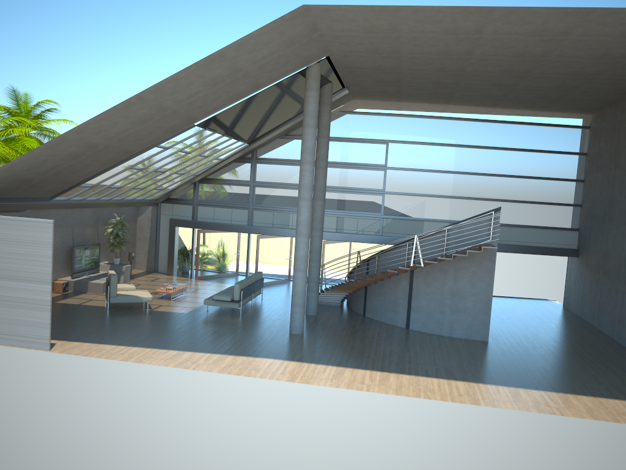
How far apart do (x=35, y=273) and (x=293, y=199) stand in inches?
416

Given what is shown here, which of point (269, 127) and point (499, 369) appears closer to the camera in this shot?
point (499, 369)

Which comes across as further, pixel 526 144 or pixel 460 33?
pixel 526 144

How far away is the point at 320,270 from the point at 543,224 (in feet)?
29.8

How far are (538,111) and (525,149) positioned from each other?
4.65ft

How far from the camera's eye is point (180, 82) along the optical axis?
11063 millimetres

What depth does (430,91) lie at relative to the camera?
17197 millimetres

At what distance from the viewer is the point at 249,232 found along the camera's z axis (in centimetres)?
2052

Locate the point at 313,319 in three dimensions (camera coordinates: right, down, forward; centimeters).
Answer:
(3, 247, 1582)

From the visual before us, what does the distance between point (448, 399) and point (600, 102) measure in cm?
1204

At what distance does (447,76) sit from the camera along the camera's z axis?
15017 millimetres

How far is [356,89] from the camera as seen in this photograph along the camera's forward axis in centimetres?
1770

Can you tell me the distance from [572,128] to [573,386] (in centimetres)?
1153

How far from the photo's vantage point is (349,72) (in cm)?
1530

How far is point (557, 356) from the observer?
13.6 m

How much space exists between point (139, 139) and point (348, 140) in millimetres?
8604

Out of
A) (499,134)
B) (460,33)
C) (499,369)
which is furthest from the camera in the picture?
(499,134)

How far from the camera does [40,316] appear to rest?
11.4 meters

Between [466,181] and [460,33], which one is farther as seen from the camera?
[466,181]

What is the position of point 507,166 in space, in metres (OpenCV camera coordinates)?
(7.08, -2.50, 19.73)

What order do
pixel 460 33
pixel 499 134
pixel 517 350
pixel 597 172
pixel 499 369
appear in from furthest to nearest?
pixel 499 134 → pixel 597 172 → pixel 517 350 → pixel 499 369 → pixel 460 33

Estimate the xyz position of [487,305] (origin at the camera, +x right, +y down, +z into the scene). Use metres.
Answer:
(4.69, 1.90, 14.55)

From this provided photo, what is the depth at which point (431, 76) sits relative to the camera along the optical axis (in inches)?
596
